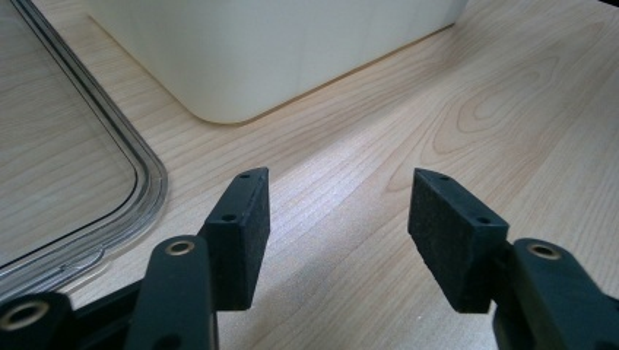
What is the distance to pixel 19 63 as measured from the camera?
186mm

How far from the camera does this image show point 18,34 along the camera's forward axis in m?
0.205

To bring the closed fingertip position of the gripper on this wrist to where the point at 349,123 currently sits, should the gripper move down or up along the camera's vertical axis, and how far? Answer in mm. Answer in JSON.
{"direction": "up", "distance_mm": 38}

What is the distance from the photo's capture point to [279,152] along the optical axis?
166mm

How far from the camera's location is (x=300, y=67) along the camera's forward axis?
0.175 m

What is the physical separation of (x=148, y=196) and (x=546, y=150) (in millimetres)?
224

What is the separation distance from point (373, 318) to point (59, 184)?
143 mm

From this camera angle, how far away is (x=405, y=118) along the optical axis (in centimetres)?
19.8

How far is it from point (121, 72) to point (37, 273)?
13.0 centimetres

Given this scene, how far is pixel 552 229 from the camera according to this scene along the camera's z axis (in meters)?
0.154

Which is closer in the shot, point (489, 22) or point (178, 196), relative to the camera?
point (178, 196)

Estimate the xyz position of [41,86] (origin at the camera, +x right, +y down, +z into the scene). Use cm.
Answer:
(-15.0, -5.0, 17.6)

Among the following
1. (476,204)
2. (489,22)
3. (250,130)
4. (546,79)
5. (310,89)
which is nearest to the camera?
(476,204)

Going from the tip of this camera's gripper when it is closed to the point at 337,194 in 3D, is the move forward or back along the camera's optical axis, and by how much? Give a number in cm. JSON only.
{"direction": "forward", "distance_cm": 3.9}

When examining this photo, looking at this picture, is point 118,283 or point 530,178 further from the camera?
point 530,178

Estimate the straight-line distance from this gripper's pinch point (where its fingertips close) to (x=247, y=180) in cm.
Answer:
3.6

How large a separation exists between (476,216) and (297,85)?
5.34 inches

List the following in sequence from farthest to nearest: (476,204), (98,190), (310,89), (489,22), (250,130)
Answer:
1. (489,22)
2. (310,89)
3. (250,130)
4. (98,190)
5. (476,204)

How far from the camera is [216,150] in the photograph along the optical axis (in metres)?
0.162

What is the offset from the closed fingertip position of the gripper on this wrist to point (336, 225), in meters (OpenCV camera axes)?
(0.002, 0.015, 0.028)

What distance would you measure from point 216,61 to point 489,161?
0.511ft

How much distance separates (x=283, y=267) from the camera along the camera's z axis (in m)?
0.126

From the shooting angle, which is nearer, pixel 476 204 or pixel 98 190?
pixel 476 204

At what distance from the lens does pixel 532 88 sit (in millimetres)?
242

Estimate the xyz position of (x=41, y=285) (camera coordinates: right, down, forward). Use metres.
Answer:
(-0.093, 0.038, 0.109)

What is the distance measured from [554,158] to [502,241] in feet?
0.536

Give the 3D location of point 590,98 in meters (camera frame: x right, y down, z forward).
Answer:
(0.215, -0.059, 0.241)
